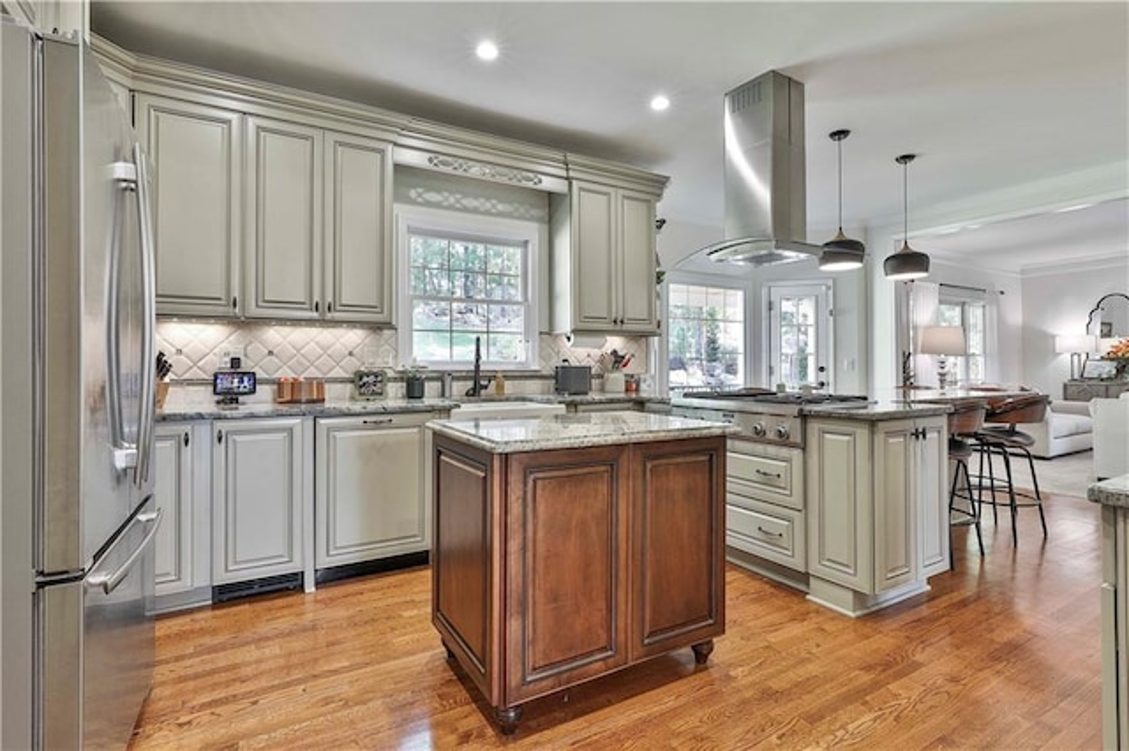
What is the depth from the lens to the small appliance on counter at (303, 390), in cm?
336.7
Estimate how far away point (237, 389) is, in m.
3.199
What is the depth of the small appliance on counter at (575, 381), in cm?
430.9
